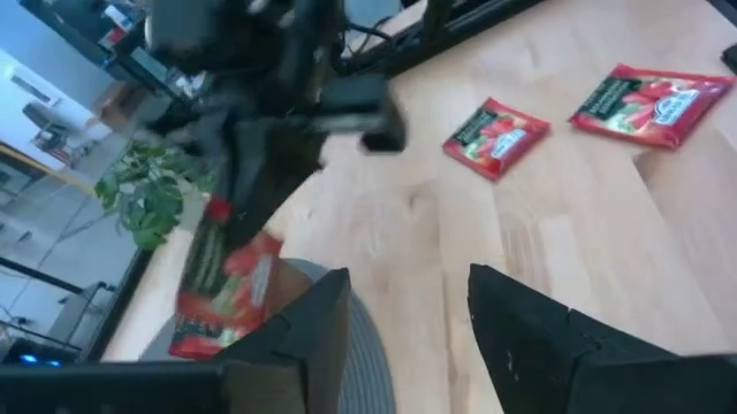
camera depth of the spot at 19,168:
3.7 m
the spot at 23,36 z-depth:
3.5 m
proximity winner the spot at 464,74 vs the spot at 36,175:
the spot at 464,74
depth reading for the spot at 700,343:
0.2 m
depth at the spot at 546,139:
0.3 m
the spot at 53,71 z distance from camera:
3.6 m
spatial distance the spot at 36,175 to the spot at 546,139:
5.0 m
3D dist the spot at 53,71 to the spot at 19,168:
1.0 m
